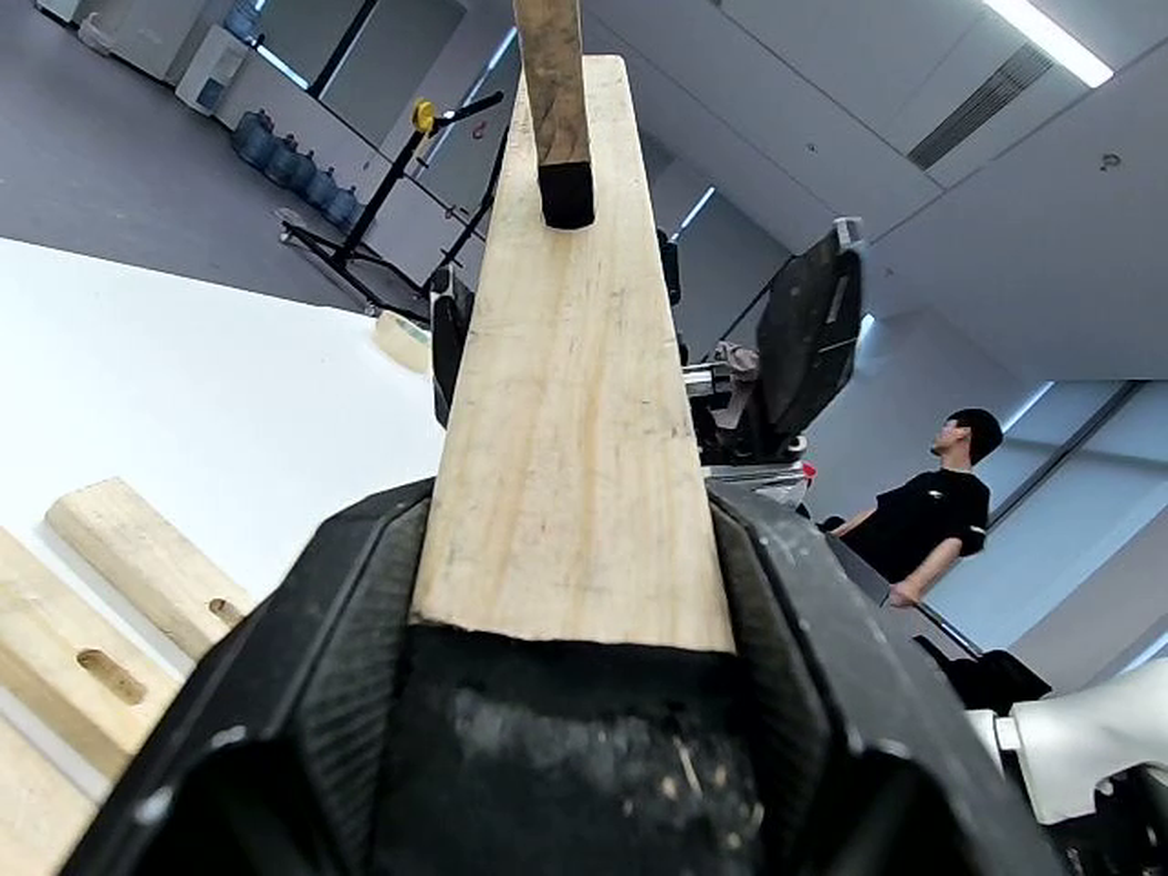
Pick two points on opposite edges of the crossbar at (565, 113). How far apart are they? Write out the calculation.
Actual size ≈ 1.0 cm
Endpoints: (532, 115), (585, 112)
Apparent size = √((585 − 532)² + (115 − 112)²) = 53 px
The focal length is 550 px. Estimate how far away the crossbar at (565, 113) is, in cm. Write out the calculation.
Distance = focal length × actual size ÷ apparent size = 550 × 1.0 ÷ 53 = 10.4 cm
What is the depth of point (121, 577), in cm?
28.1
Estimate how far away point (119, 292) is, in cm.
50.0
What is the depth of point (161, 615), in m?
0.283
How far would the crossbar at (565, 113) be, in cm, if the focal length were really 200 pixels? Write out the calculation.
Distance = focal length × actual size ÷ apparent size = 200 × 1.0 ÷ 53 = 3.8 cm
